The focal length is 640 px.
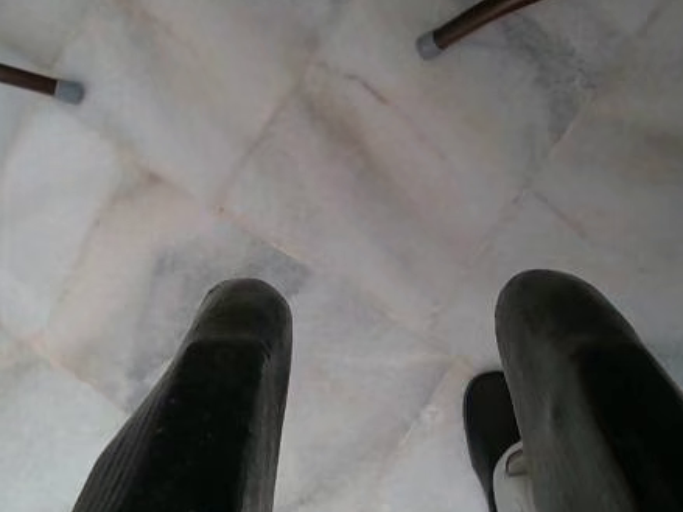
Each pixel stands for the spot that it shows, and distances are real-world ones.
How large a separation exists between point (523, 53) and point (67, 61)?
21.01 inches

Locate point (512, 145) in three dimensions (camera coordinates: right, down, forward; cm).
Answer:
(17.8, -11.5, 66.9)

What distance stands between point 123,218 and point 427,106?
0.364 meters

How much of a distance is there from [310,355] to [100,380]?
24.7cm

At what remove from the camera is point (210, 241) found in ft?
2.355

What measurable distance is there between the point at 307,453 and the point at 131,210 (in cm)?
33.8

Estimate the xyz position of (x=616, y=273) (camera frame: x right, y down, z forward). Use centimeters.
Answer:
(27.5, 1.7, 63.6)

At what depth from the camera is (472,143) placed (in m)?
0.678

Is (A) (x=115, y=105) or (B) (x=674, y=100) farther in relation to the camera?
(A) (x=115, y=105)

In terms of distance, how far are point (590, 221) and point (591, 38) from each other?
192mm

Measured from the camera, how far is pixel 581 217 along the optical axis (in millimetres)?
648

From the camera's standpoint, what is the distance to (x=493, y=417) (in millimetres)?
631

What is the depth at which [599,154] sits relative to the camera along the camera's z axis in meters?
0.651

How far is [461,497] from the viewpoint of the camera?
2.103ft

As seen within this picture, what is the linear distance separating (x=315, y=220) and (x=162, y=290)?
0.624 ft

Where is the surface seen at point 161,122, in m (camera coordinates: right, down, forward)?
(-0.208, -0.153, 0.745)

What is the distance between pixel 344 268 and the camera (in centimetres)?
68.8

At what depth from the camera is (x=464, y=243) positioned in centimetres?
66.8

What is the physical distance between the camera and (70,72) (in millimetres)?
783
